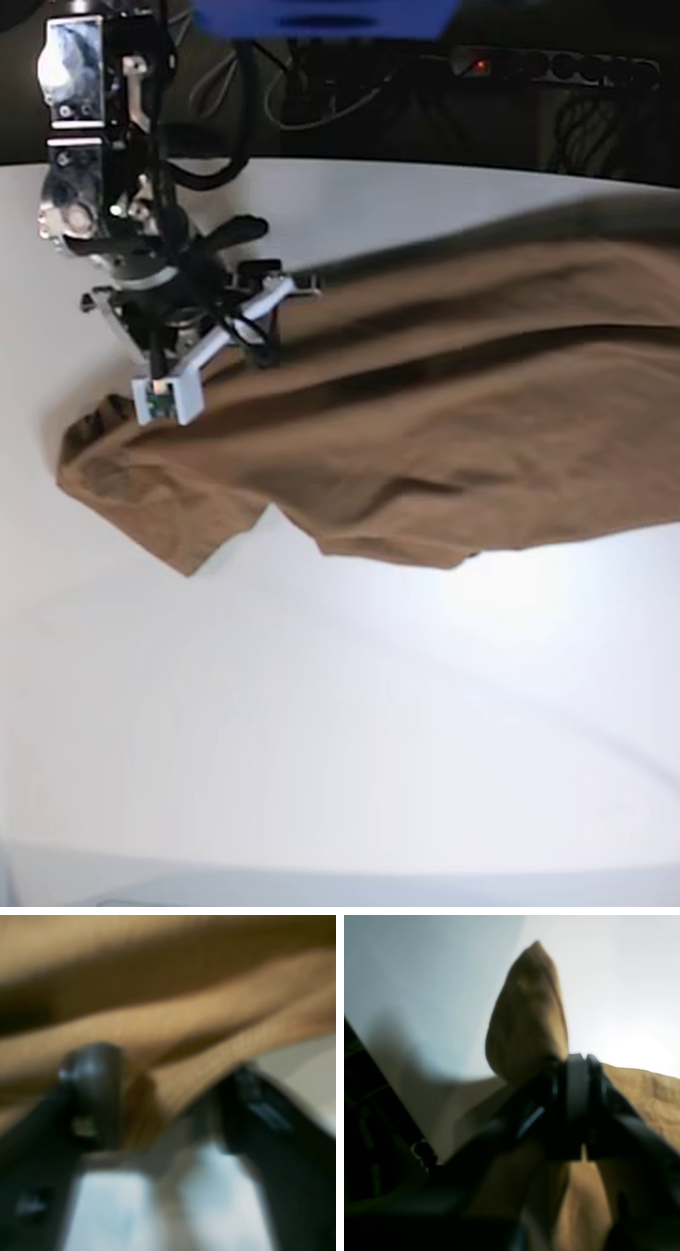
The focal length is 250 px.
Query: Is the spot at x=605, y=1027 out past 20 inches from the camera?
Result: Nope.
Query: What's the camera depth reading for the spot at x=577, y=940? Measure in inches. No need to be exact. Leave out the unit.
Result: 9
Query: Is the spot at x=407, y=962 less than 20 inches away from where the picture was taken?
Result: Yep.
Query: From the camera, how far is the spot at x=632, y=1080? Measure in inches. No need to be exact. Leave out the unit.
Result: 8
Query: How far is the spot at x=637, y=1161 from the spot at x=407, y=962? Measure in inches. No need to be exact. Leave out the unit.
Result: 8
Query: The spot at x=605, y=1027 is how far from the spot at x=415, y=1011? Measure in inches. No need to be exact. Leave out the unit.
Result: 6
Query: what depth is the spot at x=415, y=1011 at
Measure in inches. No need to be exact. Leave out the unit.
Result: 8
